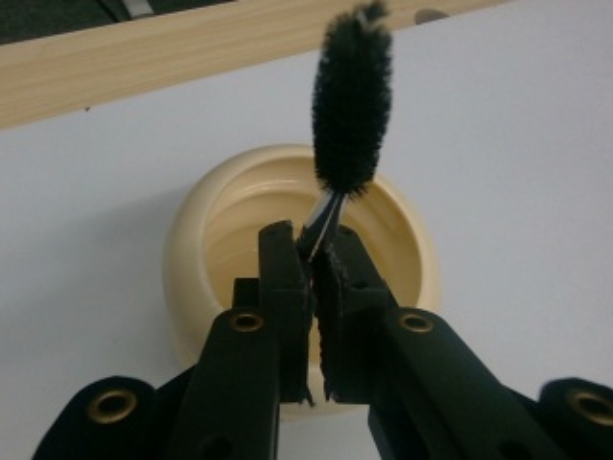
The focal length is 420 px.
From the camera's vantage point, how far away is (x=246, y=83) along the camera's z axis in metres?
0.30

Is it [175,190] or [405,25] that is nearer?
[175,190]

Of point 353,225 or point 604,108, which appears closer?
point 353,225

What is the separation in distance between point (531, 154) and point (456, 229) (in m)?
0.11

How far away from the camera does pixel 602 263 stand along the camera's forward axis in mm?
312

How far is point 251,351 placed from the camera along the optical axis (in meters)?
0.07

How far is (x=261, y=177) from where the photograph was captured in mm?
169

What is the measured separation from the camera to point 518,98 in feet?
1.21

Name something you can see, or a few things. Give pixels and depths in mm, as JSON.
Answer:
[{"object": "wooden edge strip", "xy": [54, 73], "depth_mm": 291}, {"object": "black bottle brush", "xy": [351, 102], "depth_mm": 77}]

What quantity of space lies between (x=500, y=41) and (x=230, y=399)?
436 mm

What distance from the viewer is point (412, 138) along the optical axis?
0.32 meters

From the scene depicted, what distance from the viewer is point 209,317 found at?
128 mm

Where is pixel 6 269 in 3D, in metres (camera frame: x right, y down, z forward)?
(-0.160, 0.021, 0.207)

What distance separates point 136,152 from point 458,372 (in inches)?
9.53

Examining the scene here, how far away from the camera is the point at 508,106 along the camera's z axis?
36.0 cm

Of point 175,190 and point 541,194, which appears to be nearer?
point 175,190

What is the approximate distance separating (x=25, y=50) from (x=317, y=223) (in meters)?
0.32

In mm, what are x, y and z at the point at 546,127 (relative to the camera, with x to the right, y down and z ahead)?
(197, -85, 361)
